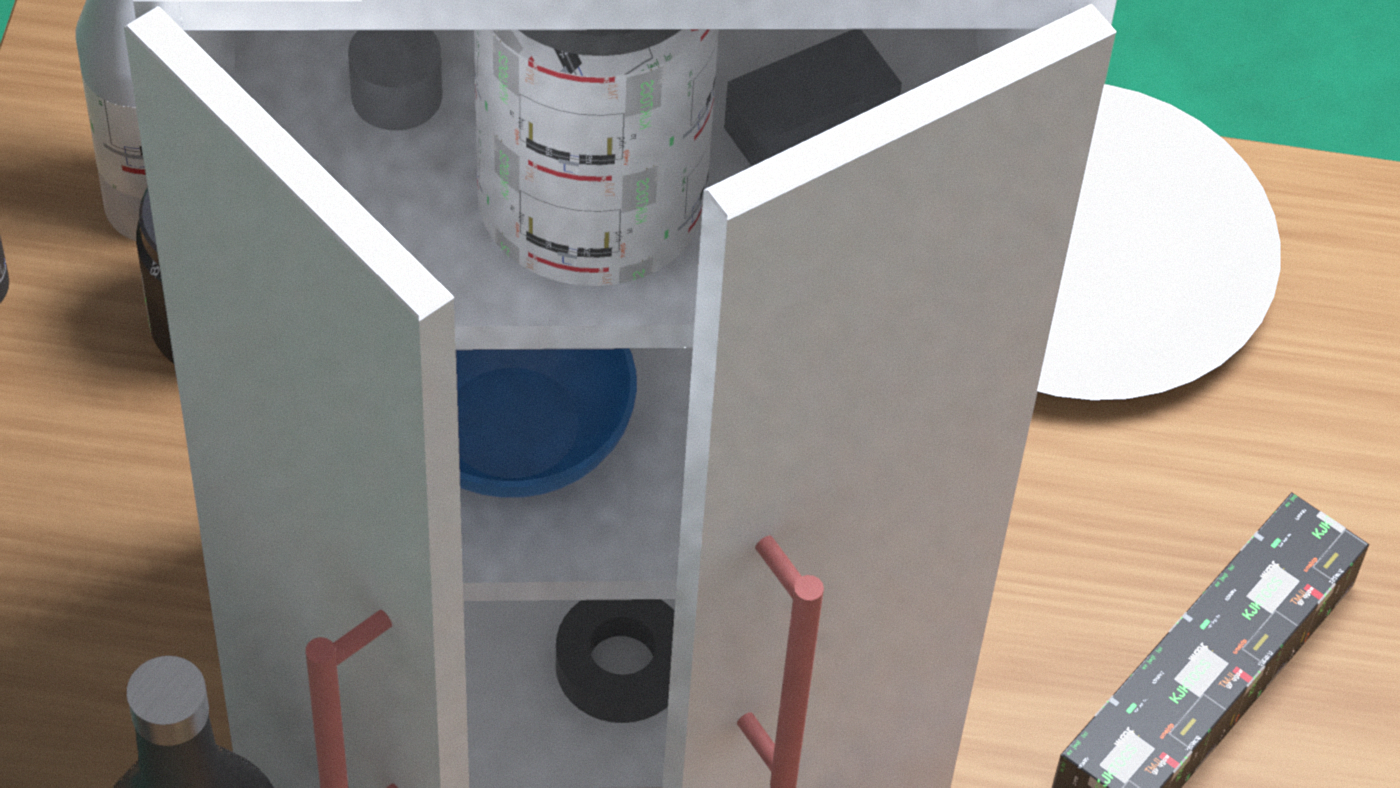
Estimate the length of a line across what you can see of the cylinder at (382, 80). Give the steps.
Real size ≈ 3.5 cm
Edges: (350, 80), (441, 80)
Apparent size = 441 - 350 = 91 px
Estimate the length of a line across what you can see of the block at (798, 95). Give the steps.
Real size ≈ 6.8 cm
Edges: (726, 130), (881, 56)
Apparent size = √((881 - 726)² + (130 - 56)²) = 172 px
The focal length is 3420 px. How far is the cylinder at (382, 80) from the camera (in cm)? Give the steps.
Distance = focal length × real size / apparent size = 3420 × 3.5 / 91 = 131.5 cm
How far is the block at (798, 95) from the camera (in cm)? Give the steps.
Distance = focal length × real size / apparent size = 3420 × 6.8 / 172 = 135.2 cm
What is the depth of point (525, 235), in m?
1.29
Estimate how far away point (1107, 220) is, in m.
1.83
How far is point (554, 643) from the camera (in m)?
1.66
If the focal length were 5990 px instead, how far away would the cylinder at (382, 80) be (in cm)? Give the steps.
Distance = focal length × real size / apparent size = 5990 × 3.5 / 91 = 230.4 cm
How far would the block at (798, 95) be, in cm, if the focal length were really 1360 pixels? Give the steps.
Distance = focal length × real size / apparent size = 1360 × 6.8 / 172 = 53.8 cm
